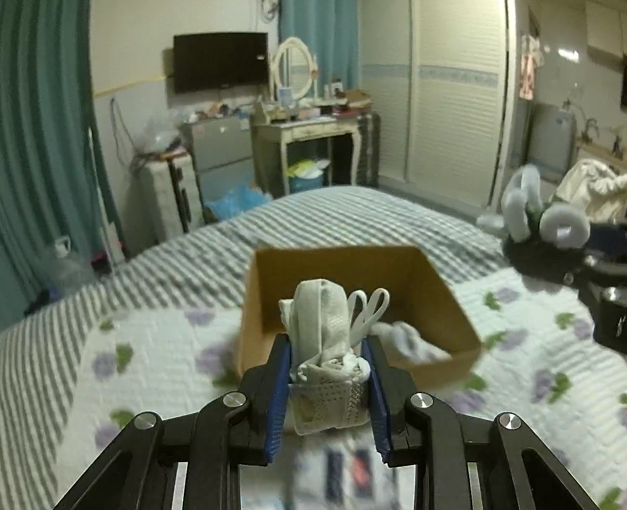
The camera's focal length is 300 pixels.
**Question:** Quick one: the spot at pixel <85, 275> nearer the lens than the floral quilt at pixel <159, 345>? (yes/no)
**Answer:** no

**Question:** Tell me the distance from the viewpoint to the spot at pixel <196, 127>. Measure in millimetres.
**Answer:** 1513 millimeters

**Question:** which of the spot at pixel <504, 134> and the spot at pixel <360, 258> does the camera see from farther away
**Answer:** the spot at pixel <504, 134>

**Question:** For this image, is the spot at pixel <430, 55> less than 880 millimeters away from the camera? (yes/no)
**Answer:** no

